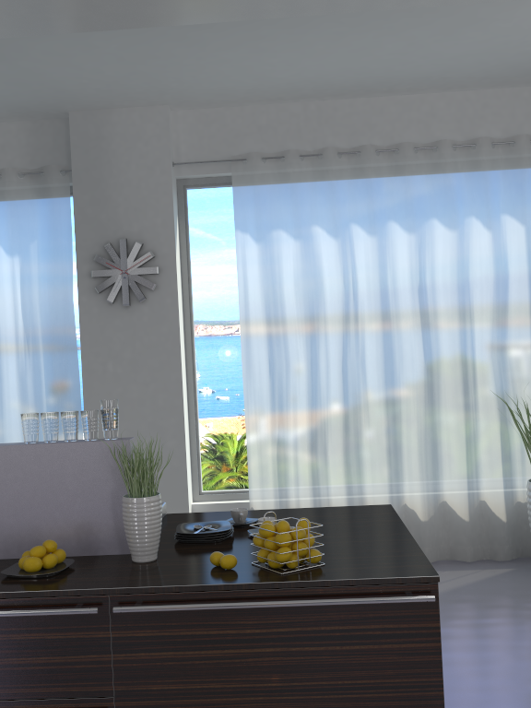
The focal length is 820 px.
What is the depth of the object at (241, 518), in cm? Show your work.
Edge pixels: (229, 521), (257, 521)
Actual span ≈ 12.9 cm
Apparent span = 257 - 229 = 28 px
Depth = focal length × actual span / apparent span = 820 × 12.9 / 28 = 377.8 cm
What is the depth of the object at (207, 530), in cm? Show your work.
Edge pixels: (176, 533), (233, 530)
Actual span ≈ 23.8 cm
Apparent span = √((233 - 176)² + (533 - 530)²) = 57 px
Depth = focal length × actual span / apparent span = 820 × 23.8 / 57 = 342.4 cm
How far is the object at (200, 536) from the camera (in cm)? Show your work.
Edge pixels: (174, 537), (232, 535)
Actual span ≈ 24.3 cm
Apparent span = √((232 - 174)² + (537 - 535)²) = 58 px
Depth = focal length × actual span / apparent span = 820 × 24.3 / 58 = 343.6 cm
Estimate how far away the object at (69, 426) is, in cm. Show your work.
Edge pixels: (69, 411), (70, 441)
Actual span ≈ 12.0 cm
Apparent span = √((70 - 69)² + (441 - 411)²) = 30 px
Depth = focal length × actual span / apparent span = 820 × 12.0 / 30 = 328.0 cm
